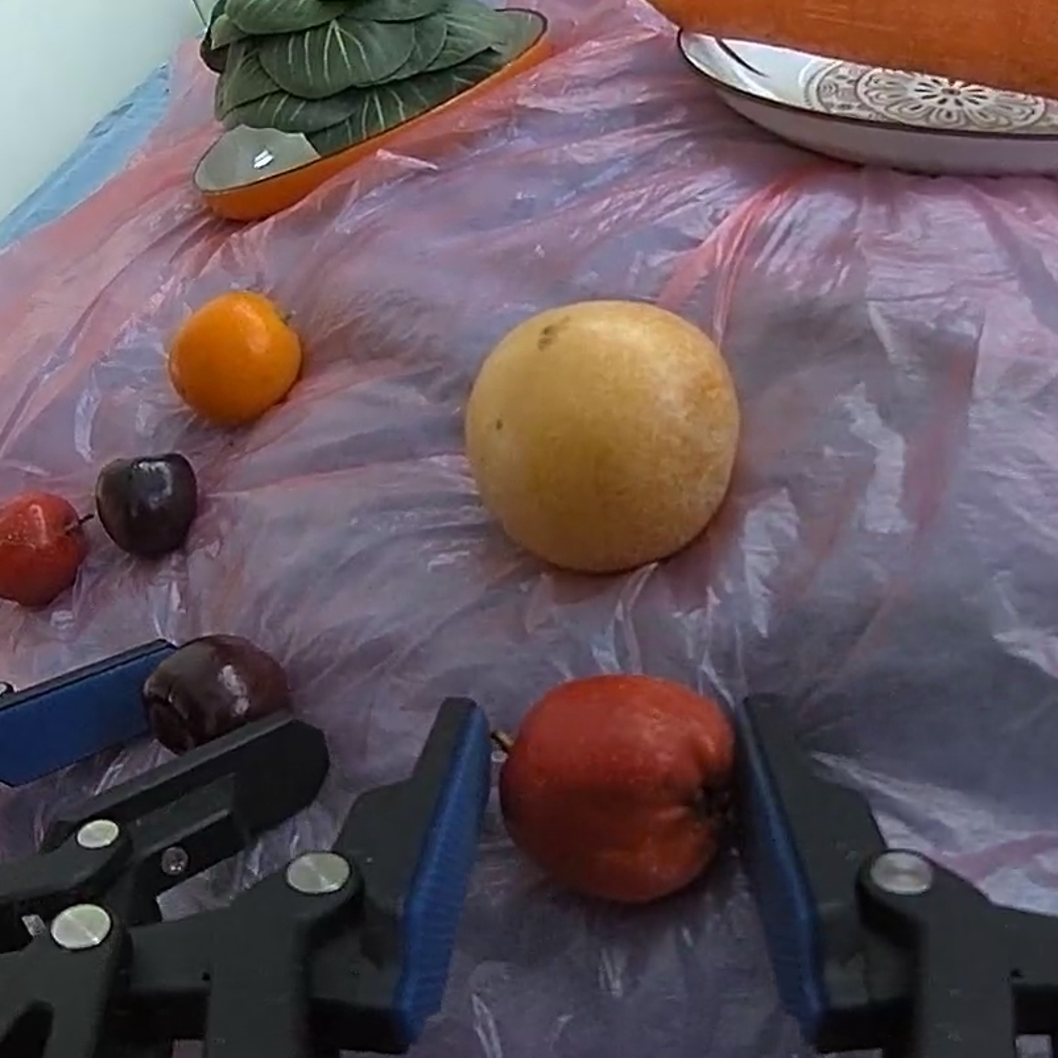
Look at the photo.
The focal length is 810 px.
* **the red apple width:** 3.1 centimeters
